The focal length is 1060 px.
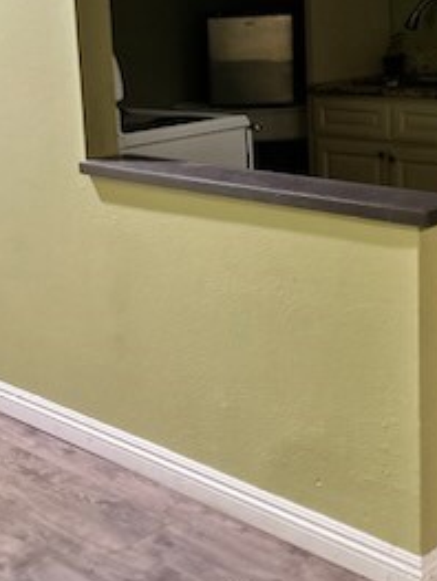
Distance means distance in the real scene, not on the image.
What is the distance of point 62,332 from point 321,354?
3.32 feet

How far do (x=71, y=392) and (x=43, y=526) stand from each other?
533 mm

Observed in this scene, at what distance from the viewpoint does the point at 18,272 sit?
327 cm

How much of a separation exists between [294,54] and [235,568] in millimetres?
2950

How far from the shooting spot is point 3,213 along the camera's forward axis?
325 cm

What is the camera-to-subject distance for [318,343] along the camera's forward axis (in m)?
2.44

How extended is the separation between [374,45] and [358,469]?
3013mm

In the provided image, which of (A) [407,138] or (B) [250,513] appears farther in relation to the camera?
(A) [407,138]

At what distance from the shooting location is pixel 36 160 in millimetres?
3076

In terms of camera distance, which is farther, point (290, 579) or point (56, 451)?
point (56, 451)

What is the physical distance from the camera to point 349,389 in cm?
240

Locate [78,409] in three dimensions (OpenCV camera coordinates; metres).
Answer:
(-0.41, 0.35, 3.21)

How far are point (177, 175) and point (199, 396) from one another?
0.58 metres

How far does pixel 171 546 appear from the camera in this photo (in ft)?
8.65

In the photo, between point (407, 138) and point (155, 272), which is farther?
point (407, 138)

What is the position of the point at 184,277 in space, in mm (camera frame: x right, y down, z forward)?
(-87, -36, 2742)

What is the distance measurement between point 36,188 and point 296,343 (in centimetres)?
103

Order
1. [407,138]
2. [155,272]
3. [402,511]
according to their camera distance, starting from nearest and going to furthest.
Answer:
[402,511] < [155,272] < [407,138]

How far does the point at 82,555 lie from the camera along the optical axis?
2626 mm

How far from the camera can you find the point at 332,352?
2415 millimetres

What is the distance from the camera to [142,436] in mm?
3009

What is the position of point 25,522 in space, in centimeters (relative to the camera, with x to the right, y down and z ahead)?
(-49, 59, 280)

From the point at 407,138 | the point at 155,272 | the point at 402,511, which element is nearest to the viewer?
the point at 402,511
